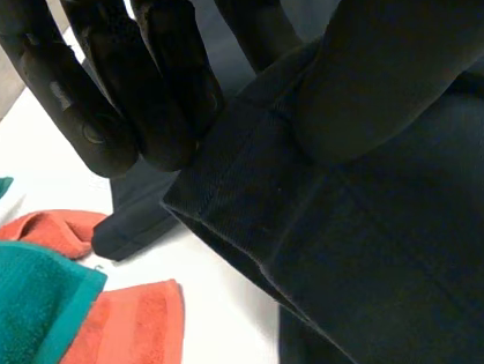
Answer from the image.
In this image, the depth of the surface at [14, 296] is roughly 12.2 inches.
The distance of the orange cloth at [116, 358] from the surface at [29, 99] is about 17.5 inches.
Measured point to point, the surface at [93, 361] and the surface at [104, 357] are 0.3 inches apart.
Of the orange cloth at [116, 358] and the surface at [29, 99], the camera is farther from the surface at [29, 99].
